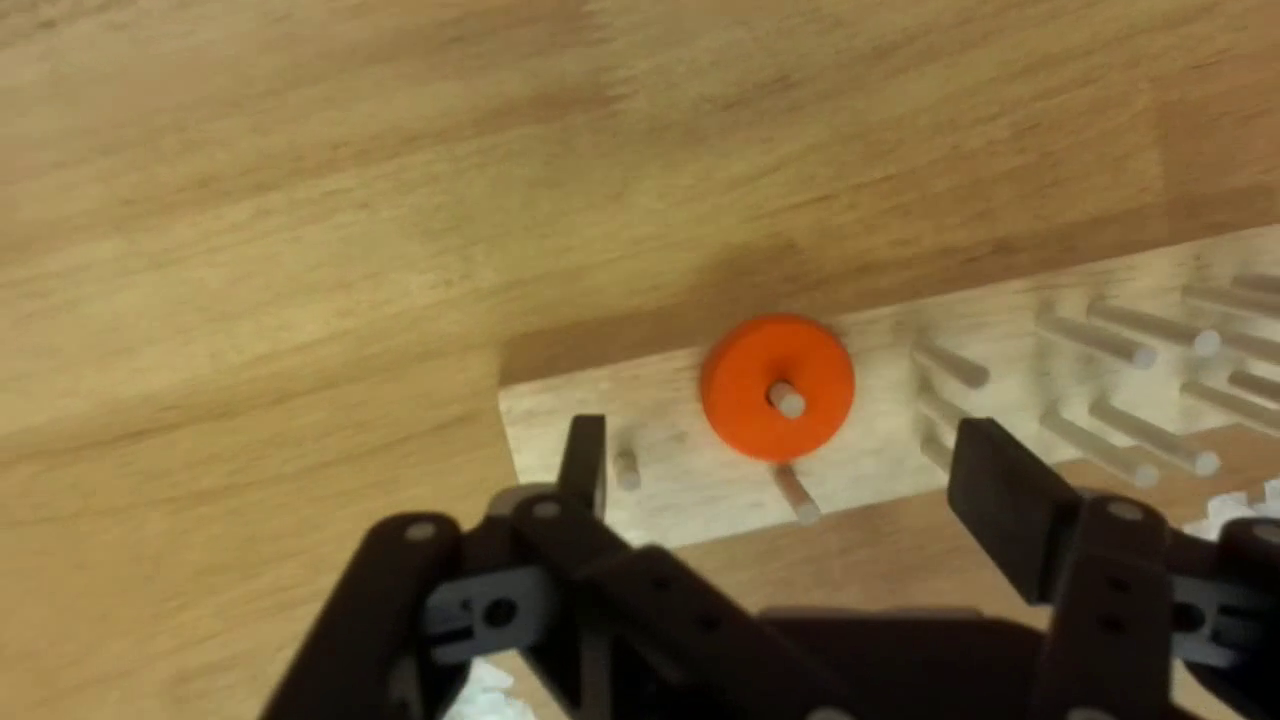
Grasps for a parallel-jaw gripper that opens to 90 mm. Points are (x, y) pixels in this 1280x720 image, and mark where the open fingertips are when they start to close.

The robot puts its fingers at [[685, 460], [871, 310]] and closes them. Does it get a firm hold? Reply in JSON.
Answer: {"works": true}

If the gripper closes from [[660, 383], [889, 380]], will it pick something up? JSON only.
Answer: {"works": true}

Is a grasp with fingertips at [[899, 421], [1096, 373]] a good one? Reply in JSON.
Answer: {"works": false, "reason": "misses"}

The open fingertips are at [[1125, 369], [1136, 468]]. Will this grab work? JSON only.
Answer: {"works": true}

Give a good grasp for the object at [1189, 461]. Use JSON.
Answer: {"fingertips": [[1005, 456], [1197, 408]]}

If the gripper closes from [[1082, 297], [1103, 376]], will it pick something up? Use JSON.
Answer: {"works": true}

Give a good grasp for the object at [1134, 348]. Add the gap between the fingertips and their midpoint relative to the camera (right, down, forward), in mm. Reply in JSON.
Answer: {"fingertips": [[1088, 278], [1113, 387]], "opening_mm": 30, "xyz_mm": [115, -8, 184]}

